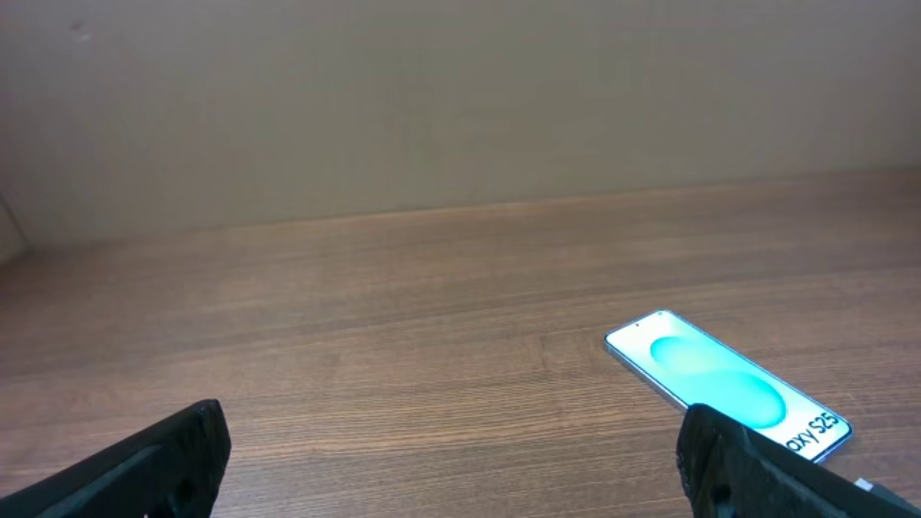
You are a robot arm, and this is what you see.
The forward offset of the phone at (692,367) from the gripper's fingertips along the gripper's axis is 195 mm.
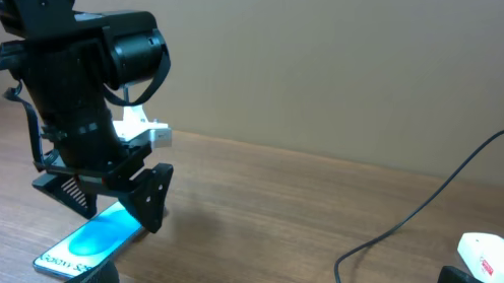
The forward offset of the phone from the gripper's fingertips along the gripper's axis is 214 mm.
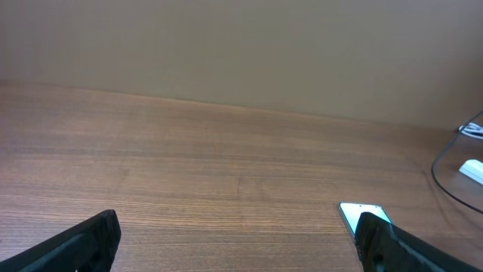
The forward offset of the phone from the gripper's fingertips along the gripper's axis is 204 mm.
